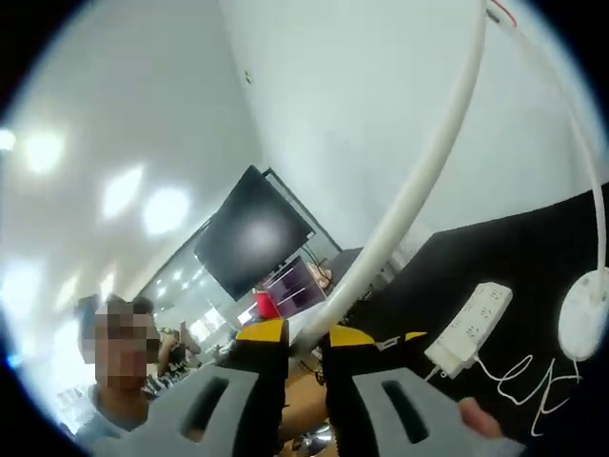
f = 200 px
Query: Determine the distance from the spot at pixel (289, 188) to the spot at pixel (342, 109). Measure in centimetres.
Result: About 207.8 centimetres.
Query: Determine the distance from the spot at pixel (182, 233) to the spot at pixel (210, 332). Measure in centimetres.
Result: About 164.9 centimetres.
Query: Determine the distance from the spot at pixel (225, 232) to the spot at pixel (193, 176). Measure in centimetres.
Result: About 158.2 centimetres.
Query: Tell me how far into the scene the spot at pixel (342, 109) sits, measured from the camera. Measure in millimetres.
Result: About 790 millimetres.
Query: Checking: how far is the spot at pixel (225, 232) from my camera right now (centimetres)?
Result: About 88.5 centimetres.
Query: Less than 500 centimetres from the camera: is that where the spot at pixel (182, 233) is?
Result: Yes.
